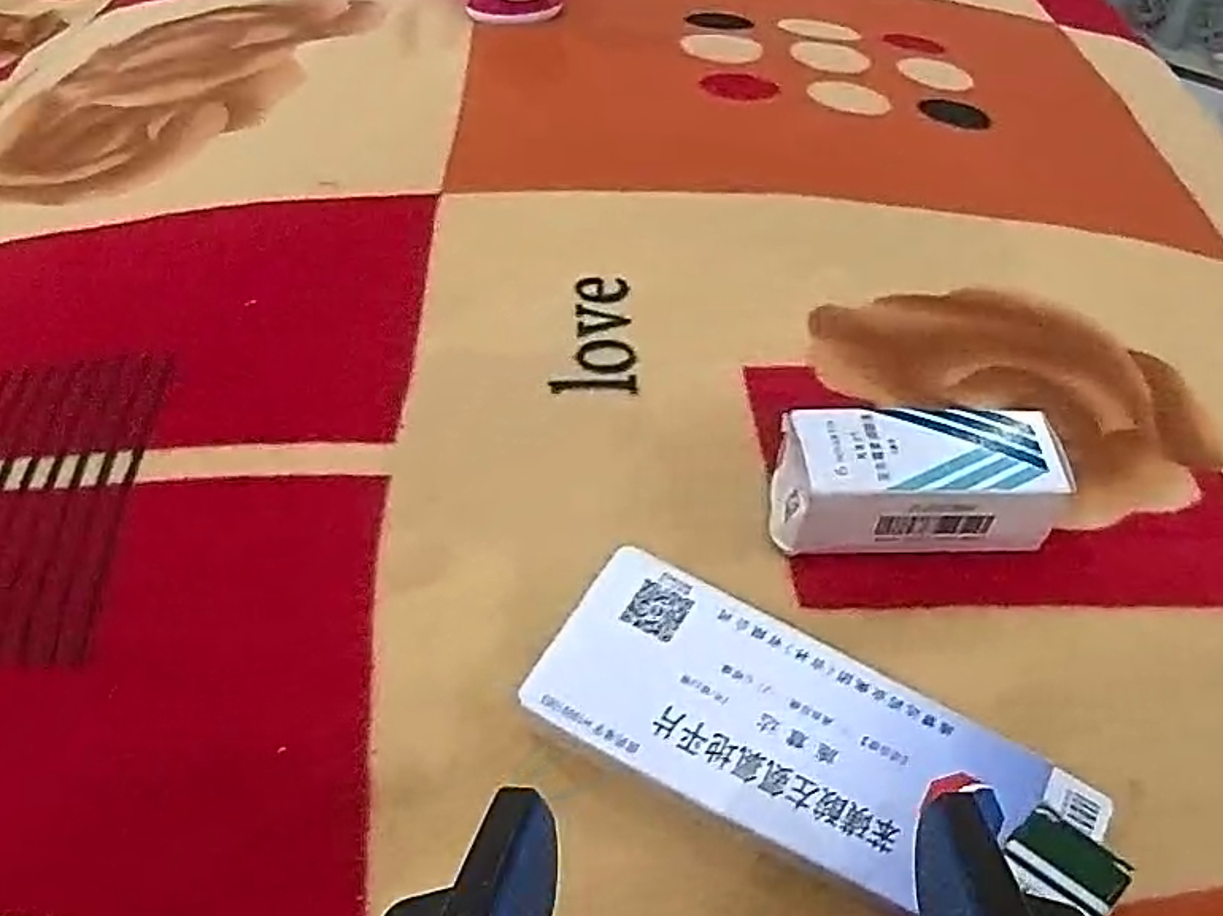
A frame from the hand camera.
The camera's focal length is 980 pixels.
**Question:** Tell me the width of the white box @ (x=866, y=475) in the real world. Report lengths in mm.
**Answer:** 35

**Question:** Report the depth value at the white box @ (x=866, y=475). Report lengths in mm.
**Answer:** 228

**Question:** Sanity check: how long is the white box @ (x=866, y=475) really? Report lengths in mm.
**Answer:** 75

